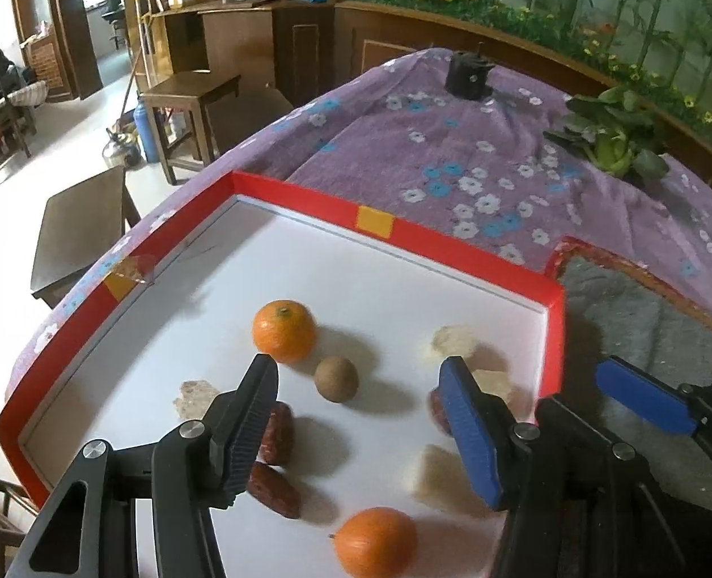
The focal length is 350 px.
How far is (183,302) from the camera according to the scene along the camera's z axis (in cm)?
20.2

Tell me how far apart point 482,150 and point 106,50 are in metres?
4.248

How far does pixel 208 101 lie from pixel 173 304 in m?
1.169

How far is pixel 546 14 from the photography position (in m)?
0.824

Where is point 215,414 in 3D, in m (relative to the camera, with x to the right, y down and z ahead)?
(-0.037, 0.034, 0.084)

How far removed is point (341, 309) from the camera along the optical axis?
0.208m

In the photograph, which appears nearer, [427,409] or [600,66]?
[427,409]

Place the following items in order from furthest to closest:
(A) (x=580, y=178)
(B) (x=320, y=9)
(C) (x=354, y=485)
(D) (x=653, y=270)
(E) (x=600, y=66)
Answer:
(B) (x=320, y=9) > (E) (x=600, y=66) > (A) (x=580, y=178) > (D) (x=653, y=270) > (C) (x=354, y=485)

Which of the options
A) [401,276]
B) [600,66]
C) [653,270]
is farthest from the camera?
[600,66]

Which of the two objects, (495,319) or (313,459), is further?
(495,319)

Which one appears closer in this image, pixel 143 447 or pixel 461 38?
pixel 143 447

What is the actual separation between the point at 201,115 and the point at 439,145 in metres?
1.051

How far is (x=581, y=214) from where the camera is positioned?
297mm

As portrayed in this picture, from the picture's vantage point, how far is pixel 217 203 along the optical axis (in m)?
0.251

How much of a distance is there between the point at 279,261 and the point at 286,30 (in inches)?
53.38

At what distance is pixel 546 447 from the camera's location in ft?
0.223

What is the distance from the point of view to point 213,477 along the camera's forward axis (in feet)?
0.215

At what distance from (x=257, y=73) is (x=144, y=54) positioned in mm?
849

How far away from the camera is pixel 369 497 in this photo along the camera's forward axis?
0.460 feet

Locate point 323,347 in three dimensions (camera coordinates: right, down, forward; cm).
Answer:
(-1.8, 3.2, 19.0)

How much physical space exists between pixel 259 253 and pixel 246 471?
0.568 ft

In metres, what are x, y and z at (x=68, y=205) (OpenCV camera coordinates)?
(-0.734, -0.207, 0.646)

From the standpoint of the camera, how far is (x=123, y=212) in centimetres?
65.2
